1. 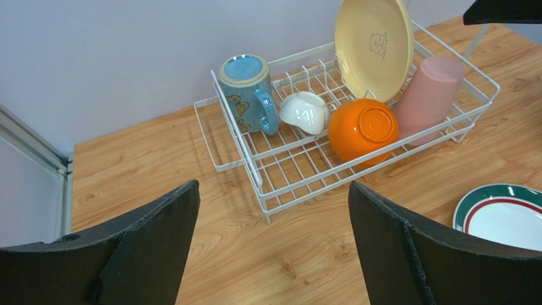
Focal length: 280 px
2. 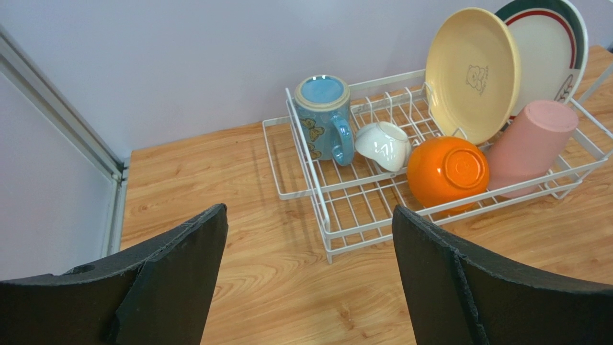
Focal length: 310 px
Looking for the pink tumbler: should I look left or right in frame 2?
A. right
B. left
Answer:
A.
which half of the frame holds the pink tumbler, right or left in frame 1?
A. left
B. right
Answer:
B.
